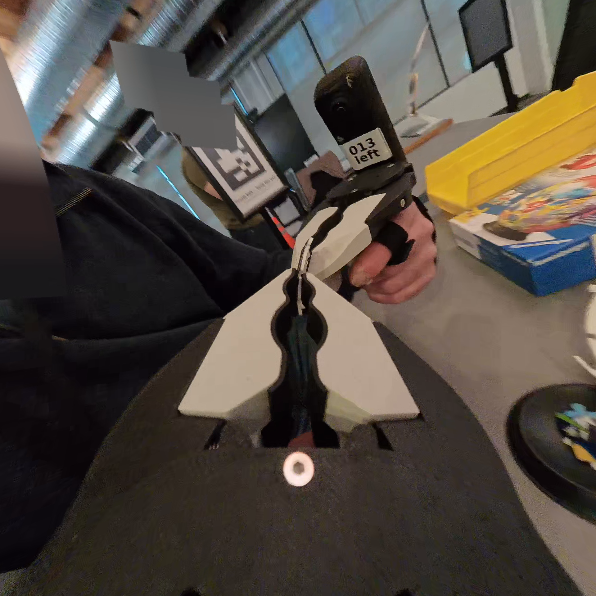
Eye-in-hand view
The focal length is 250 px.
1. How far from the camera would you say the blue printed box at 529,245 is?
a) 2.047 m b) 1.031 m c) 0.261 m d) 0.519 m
c
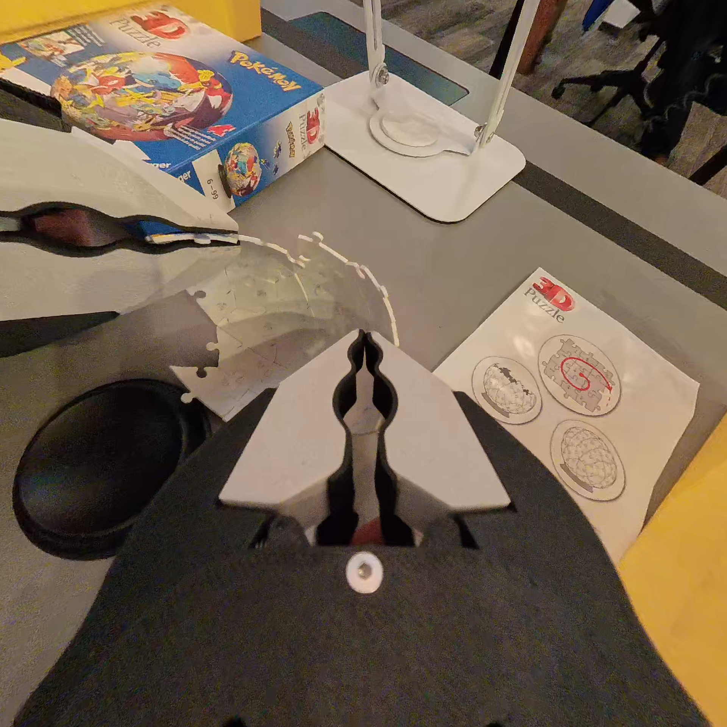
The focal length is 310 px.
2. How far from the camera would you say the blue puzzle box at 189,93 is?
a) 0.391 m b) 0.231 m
b
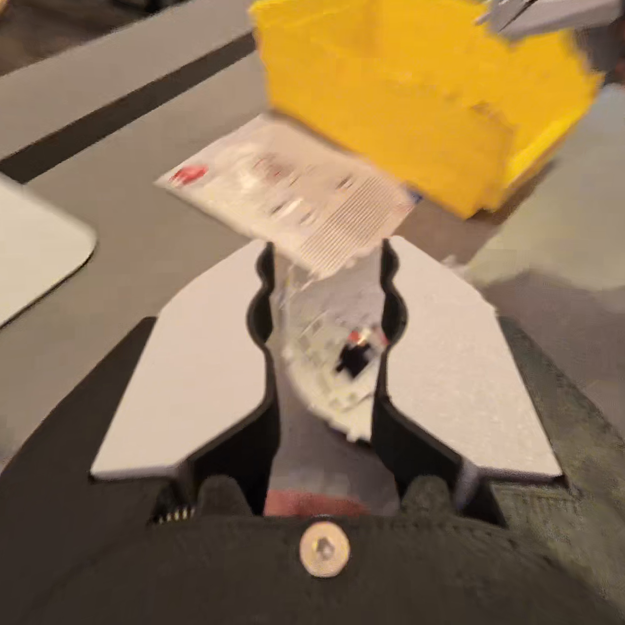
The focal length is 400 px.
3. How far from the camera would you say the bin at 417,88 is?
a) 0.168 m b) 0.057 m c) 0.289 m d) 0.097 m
c
